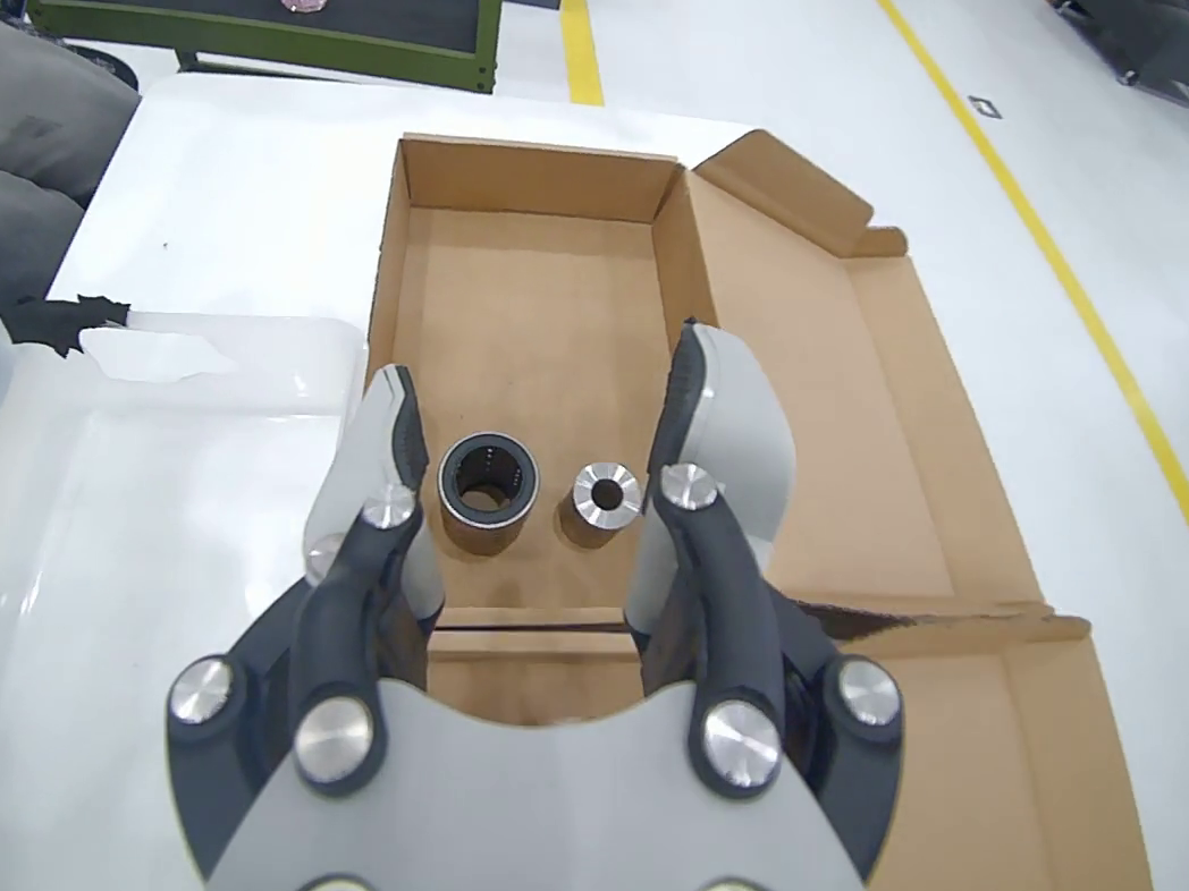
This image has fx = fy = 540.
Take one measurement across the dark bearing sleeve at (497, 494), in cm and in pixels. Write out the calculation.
Actual size ≈ 4.8 cm
Edge pixels: (439, 494), (536, 494)
Apparent size = 536 − 439 = 97 px
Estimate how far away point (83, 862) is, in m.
0.232
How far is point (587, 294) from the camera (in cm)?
42.3
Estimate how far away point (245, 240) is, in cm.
40.8
